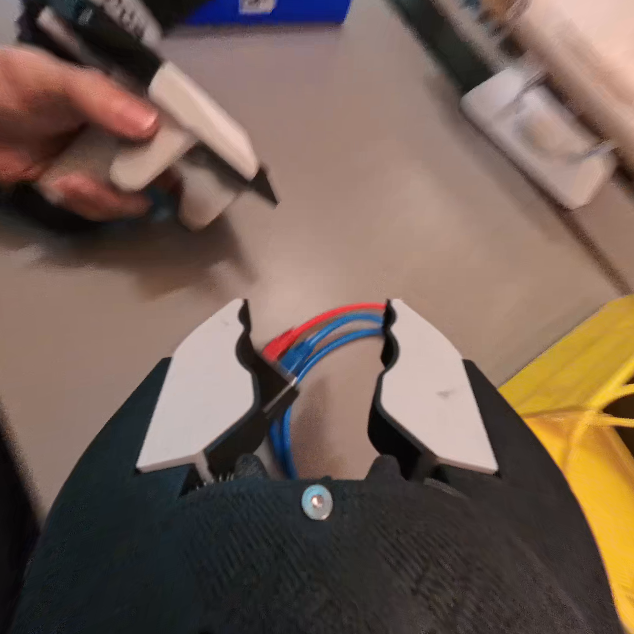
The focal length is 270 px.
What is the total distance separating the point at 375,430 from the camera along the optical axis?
7.4 centimetres

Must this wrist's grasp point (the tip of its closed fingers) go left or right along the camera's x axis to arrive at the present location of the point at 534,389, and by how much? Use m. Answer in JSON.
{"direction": "right", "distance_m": 0.166}

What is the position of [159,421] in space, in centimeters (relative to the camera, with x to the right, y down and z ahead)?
(-4.0, 2.7, 6.8)

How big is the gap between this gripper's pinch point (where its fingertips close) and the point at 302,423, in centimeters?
10.7

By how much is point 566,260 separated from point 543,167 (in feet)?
0.475

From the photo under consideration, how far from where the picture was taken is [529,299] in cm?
29.6

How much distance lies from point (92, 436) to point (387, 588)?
8.09 inches

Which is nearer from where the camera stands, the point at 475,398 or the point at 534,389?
the point at 475,398

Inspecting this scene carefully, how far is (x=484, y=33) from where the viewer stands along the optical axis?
456 mm

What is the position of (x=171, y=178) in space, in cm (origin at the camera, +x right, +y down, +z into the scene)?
(-10.1, -9.7, 18.5)

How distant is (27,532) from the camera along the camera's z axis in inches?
6.97

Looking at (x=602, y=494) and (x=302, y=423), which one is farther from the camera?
(x=602, y=494)

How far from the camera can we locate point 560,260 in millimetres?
327

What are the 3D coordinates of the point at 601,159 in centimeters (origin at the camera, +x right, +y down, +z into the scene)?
(44.3, -24.4, 41.4)

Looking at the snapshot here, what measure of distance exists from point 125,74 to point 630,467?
485 mm

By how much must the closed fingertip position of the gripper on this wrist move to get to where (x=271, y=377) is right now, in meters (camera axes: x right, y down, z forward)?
(-0.030, 0.048, 0.030)

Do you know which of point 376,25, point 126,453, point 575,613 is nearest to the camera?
point 575,613

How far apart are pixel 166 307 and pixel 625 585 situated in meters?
0.440

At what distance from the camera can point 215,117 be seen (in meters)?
0.124

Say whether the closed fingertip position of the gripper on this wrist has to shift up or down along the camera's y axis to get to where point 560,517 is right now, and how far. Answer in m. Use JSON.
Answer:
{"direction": "down", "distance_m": 0.047}

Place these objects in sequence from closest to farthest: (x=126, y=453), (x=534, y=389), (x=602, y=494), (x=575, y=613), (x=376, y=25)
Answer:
(x=575, y=613), (x=126, y=453), (x=534, y=389), (x=602, y=494), (x=376, y=25)

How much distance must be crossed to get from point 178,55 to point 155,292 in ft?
0.874

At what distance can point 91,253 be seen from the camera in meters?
0.202

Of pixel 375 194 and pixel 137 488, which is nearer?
pixel 137 488

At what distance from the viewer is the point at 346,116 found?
0.314m

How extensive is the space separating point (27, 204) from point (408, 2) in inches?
23.67

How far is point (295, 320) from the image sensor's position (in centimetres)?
22.5
